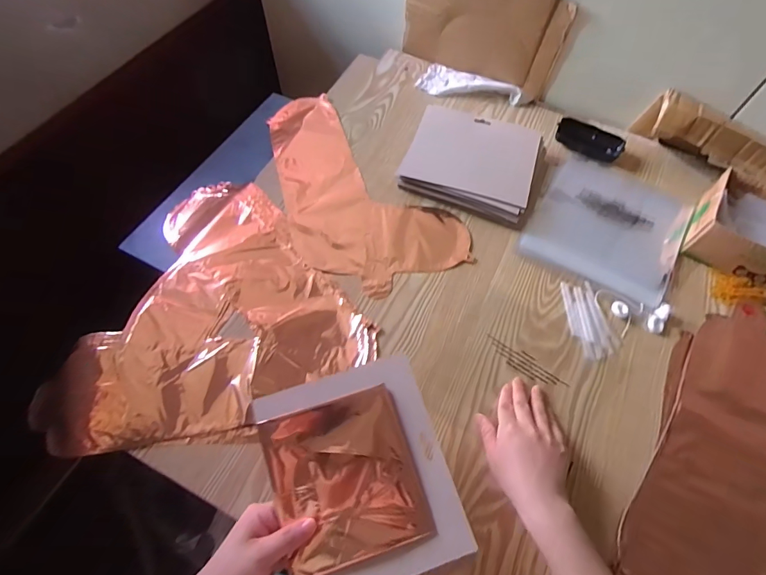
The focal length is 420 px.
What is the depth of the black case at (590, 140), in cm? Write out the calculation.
Endpoints: (558, 124), (623, 151)
Real span ≈ 12.2 cm
Span in the image = √((623 − 558)² + (151 − 124)²) = 70 px
Depth = focal length × real span ÷ span in the image = 420 × 12.2 ÷ 70 = 73.2 cm
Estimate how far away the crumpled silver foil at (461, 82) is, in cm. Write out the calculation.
Endpoints: (420, 75), (519, 102)
Real span ≈ 18.3 cm
Span in the image = √((519 − 420)² + (102 − 75)²) = 103 px
Depth = focal length × real span ÷ span in the image = 420 × 18.3 ÷ 103 = 74.6 cm
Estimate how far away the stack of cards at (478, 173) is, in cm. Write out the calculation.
Endpoints: (410, 144), (532, 186)
Real span ≈ 20.3 cm
Span in the image = √((532 − 410)² + (186 − 144)²) = 129 px
Depth = focal length × real span ÷ span in the image = 420 × 20.3 ÷ 129 = 66.1 cm
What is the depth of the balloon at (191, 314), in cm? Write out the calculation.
Endpoints: (30, 424), (286, 217)
Real span ≈ 42.7 cm
Span in the image = √((286 − 30)² + (424 − 217)²) = 329 px
Depth = focal length × real span ÷ span in the image = 420 × 42.7 ÷ 329 = 54.5 cm
